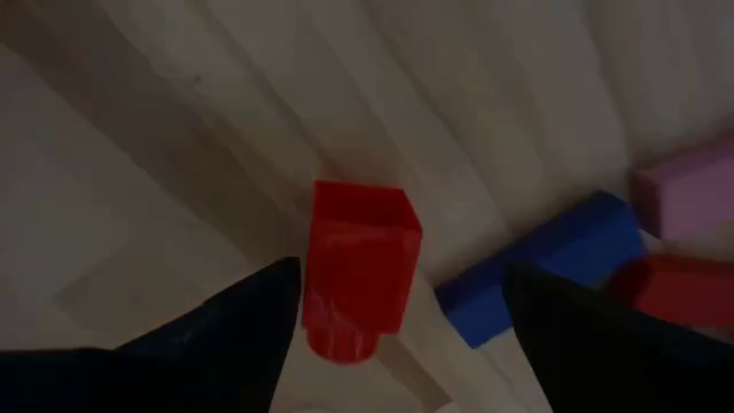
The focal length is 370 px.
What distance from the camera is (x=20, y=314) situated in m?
0.139

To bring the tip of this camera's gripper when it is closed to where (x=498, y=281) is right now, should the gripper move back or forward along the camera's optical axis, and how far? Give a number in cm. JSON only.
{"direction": "forward", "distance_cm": 3.2}

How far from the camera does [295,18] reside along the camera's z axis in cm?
10.8

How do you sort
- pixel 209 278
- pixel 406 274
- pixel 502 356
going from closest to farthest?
pixel 406 274
pixel 209 278
pixel 502 356

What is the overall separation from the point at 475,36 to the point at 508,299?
80 millimetres

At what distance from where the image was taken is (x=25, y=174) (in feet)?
0.390

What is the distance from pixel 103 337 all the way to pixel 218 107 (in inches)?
4.19

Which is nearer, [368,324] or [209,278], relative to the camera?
[368,324]

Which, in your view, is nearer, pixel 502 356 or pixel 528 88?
pixel 528 88

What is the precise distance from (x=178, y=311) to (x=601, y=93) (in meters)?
0.174

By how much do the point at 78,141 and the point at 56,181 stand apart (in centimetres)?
1.7

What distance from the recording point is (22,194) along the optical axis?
4.77 inches

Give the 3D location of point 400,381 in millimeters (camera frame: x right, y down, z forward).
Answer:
(14, 80, 172)

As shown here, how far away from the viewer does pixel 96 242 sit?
0.131 metres

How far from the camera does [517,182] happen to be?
0.448ft

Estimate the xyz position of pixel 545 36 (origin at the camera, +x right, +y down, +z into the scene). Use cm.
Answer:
(5.5, -5.5, 11.7)

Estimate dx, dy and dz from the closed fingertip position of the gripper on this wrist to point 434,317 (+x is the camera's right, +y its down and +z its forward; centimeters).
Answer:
(1.6, 2.7, 4.9)

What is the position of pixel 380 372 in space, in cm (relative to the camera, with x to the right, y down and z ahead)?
(0.4, 7.4, 16.9)

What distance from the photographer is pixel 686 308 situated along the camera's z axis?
0.153m

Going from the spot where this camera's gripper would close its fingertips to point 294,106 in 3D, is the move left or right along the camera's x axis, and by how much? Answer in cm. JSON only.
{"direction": "left", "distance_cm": 3.5}

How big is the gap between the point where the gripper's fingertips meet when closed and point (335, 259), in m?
0.022

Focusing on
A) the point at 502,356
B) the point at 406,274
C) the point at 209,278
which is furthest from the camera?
the point at 502,356

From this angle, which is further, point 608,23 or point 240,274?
point 240,274

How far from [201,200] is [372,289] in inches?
2.64

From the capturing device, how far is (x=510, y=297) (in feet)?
0.335

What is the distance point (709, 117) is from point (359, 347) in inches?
5.81

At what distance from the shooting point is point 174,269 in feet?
0.451
